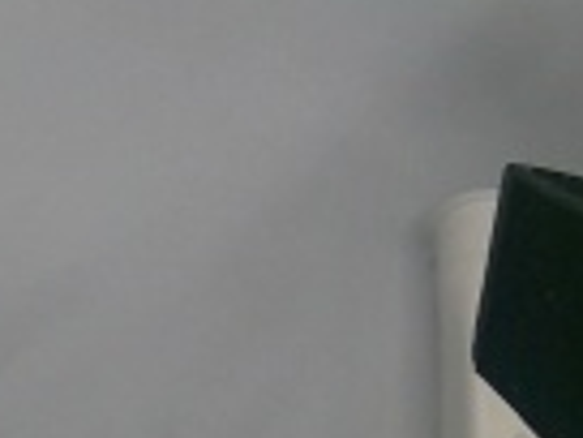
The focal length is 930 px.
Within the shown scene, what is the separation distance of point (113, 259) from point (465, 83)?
0.444ft

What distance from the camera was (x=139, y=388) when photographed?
21.3 centimetres

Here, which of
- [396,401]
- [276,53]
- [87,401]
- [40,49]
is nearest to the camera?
[87,401]

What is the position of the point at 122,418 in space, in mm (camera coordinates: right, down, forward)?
(-38, 45, 207)

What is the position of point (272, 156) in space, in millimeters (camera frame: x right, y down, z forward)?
(-7, -18, 272)

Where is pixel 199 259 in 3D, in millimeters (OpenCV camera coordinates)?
(-24, 10, 242)

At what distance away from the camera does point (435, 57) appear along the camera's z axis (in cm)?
31.9

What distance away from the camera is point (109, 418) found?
206 mm

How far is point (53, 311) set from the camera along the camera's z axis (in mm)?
220

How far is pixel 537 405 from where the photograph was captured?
0.10m

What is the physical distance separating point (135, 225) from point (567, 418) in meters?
0.16

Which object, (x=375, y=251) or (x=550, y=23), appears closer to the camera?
(x=375, y=251)

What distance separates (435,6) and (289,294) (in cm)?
14.1

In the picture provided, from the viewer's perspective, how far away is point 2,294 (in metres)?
0.22

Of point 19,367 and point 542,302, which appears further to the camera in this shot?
point 19,367

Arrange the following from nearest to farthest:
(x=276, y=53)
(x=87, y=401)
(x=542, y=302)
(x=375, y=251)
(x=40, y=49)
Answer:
(x=542, y=302)
(x=87, y=401)
(x=375, y=251)
(x=40, y=49)
(x=276, y=53)

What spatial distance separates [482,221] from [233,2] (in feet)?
0.38

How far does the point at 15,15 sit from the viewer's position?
0.952 ft

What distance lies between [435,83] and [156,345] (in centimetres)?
13.7

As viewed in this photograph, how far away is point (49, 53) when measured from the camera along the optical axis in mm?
281

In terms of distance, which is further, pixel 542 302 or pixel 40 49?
pixel 40 49

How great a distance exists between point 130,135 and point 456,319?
0.10 m

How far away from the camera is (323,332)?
23.5 cm
